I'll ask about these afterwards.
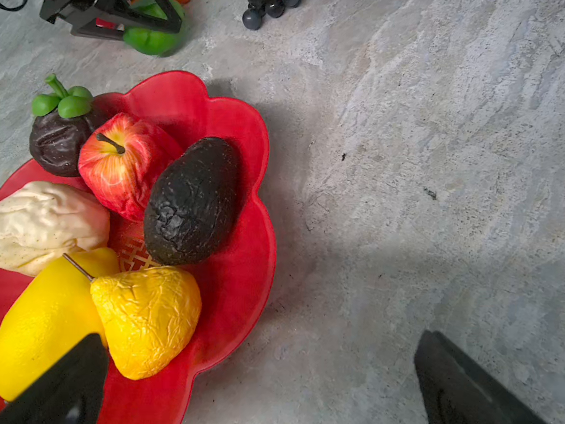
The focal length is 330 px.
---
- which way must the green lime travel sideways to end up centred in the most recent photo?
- Right.
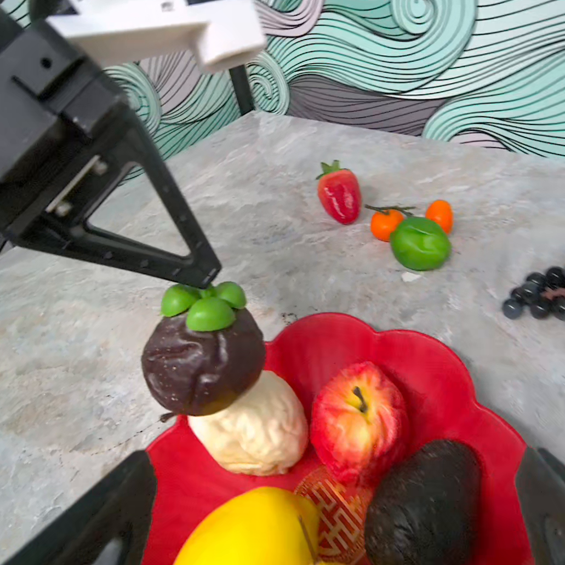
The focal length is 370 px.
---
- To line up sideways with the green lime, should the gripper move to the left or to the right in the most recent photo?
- Right.
